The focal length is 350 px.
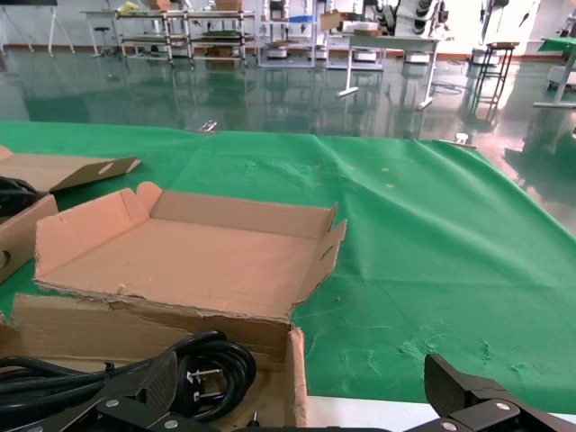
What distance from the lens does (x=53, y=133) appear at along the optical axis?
73.3cm

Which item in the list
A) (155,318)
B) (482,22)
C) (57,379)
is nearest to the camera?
(57,379)

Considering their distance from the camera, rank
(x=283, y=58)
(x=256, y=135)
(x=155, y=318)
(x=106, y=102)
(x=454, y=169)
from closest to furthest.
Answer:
(x=155, y=318)
(x=454, y=169)
(x=256, y=135)
(x=106, y=102)
(x=283, y=58)

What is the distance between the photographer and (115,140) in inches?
27.48

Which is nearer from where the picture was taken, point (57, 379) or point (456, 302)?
point (57, 379)

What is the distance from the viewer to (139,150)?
0.65 metres

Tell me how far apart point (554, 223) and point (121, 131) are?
0.78m

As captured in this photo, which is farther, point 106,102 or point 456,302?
point 106,102

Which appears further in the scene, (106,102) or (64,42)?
(64,42)

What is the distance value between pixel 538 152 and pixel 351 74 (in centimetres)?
254.0

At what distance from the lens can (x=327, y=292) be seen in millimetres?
341

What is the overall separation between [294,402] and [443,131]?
3.10 metres

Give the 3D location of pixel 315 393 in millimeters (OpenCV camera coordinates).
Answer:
(18, 127, 252)

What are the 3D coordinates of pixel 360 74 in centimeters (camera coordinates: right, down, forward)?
(89.9, -182.8, 447.2)

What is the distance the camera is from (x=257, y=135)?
71.7 cm

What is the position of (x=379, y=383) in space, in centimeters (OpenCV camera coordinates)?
(6.6, 12.2, 25.8)

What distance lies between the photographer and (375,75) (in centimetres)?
445.2

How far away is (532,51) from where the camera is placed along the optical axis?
464.6 cm

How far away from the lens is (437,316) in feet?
1.03

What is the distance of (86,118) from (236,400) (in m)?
3.62

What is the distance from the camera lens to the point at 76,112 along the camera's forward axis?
336.6cm

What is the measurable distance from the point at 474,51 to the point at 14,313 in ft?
17.49
